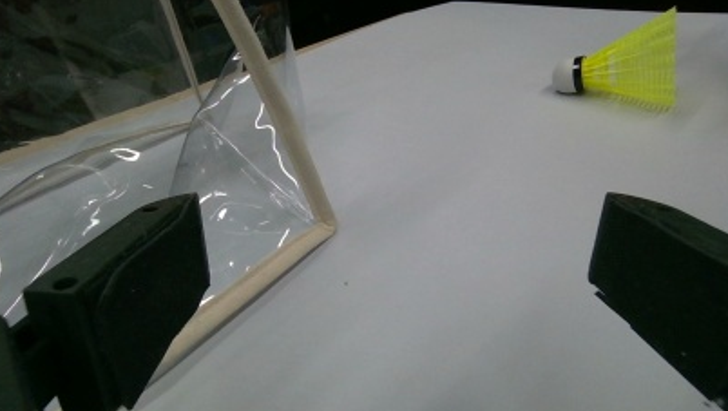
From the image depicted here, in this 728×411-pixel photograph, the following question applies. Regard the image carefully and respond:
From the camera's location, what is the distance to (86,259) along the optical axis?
65mm

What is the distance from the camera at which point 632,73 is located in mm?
275

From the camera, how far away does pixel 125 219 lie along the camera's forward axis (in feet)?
0.262

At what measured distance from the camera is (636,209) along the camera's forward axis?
7.9 centimetres

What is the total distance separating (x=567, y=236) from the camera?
18.9 centimetres

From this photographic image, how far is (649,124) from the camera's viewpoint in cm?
26.3

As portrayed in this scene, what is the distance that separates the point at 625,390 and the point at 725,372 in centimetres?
8.2

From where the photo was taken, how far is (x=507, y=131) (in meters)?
0.277

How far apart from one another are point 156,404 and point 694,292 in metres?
0.166

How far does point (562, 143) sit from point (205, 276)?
240 mm

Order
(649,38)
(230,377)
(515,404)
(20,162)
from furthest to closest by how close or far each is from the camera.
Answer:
(20,162)
(649,38)
(230,377)
(515,404)

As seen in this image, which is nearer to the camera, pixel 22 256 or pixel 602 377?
pixel 602 377

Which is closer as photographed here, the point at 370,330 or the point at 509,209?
the point at 370,330

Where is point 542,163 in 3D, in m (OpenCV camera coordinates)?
(0.110, -0.026, 0.241)

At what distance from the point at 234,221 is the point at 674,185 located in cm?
24.6

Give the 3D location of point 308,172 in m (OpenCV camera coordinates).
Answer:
(-0.027, -0.016, 0.197)

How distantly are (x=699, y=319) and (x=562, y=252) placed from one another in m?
0.121

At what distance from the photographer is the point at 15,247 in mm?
238

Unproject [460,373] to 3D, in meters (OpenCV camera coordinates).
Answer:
(0.035, 0.061, 0.141)

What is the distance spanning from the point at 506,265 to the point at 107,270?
158mm

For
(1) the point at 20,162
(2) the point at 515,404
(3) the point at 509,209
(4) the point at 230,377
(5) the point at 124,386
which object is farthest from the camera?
(1) the point at 20,162

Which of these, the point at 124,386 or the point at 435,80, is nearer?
the point at 124,386

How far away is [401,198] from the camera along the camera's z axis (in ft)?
0.753
